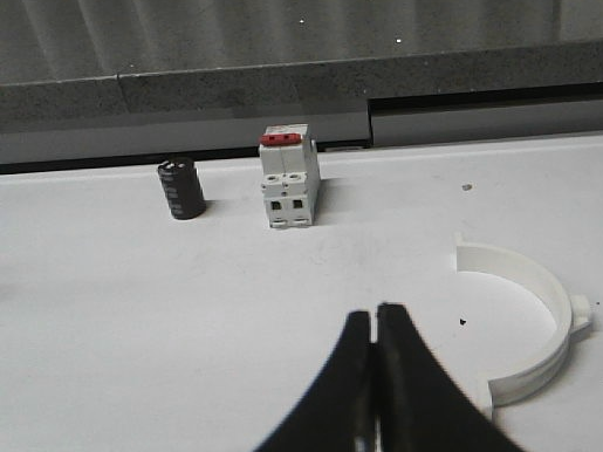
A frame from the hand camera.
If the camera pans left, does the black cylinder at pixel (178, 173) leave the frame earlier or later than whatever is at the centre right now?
Later.
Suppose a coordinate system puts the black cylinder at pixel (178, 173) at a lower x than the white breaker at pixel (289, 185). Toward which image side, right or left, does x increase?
Right.
